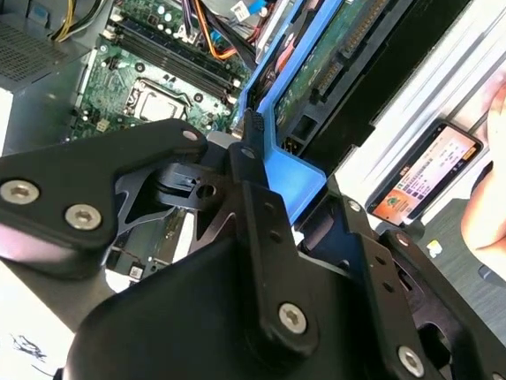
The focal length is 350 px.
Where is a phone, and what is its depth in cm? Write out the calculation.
Pixel: (445, 148)
Opposite edges: (380, 219), (462, 131)
Span in the image = √((462 − 380)² + (219 − 131)²) = 120 px
Real span ≈ 16.3 cm
Depth = focal length × real span ÷ span in the image = 350 × 16.3 ÷ 120 = 47.5 cm
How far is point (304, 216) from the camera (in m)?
0.133
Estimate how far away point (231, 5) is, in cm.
38.2
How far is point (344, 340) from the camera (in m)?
0.072
